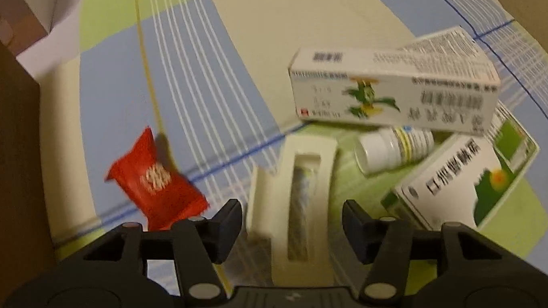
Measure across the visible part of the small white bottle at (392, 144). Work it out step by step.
Real span ≈ 2.4 cm
Edge pixels: (387, 127), (400, 166)
Span in pixels = sqrt((400 - 387)^2 + (166 - 127)^2) = 41 px
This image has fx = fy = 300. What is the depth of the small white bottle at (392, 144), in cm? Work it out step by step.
Depth = focal length * real span / span in pixels = 300 * 2.4 / 41 = 17.6 cm
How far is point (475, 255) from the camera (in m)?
0.071
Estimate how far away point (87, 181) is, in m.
0.180
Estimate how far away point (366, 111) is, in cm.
17.4
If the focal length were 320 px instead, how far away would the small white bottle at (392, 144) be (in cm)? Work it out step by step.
Depth = focal length * real span / span in pixels = 320 * 2.4 / 41 = 18.7 cm
